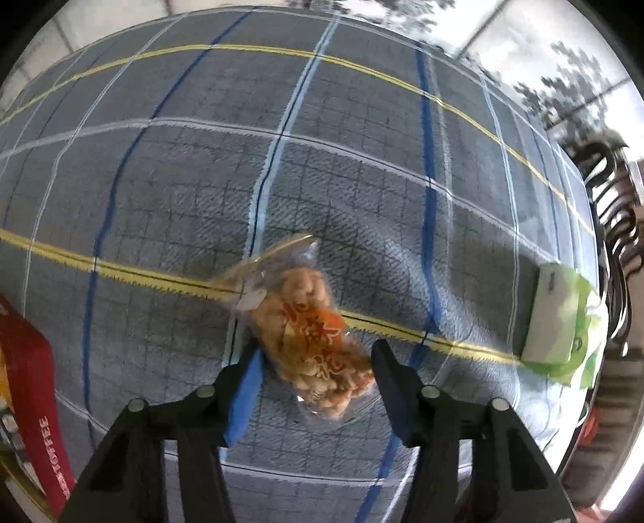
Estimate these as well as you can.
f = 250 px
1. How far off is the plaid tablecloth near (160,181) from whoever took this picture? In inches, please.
4.8 inches
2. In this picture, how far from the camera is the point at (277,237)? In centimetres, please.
12.9 centimetres
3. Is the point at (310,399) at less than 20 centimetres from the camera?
yes
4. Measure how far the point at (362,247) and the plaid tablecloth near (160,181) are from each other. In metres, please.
0.129 metres
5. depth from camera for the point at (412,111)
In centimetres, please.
15.9 centimetres
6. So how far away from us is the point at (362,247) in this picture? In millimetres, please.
132 millimetres
